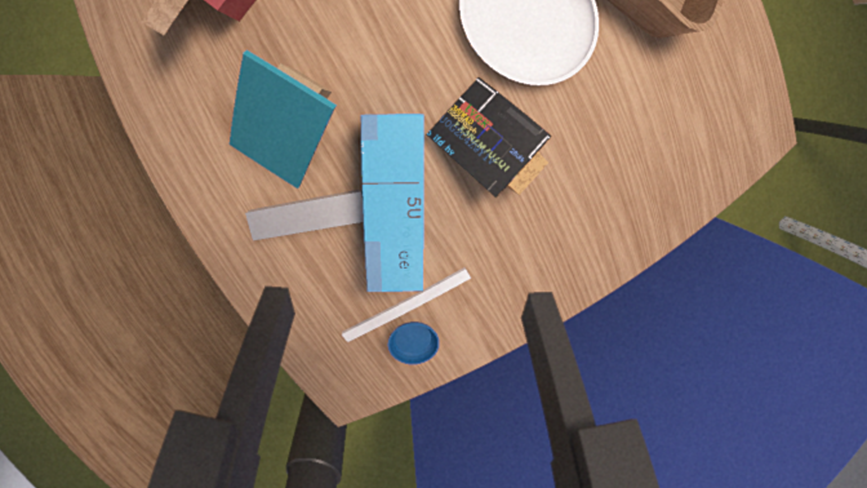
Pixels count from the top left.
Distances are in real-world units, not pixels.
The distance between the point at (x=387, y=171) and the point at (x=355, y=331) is 0.206 metres.
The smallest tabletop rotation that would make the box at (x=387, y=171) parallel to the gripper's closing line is 89 deg.
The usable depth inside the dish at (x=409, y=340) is 0.013 metres.
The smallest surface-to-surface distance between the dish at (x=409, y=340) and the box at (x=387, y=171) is 0.061 metres.
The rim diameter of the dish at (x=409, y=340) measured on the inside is 0.056 metres.
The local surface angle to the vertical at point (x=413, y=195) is 90 deg.
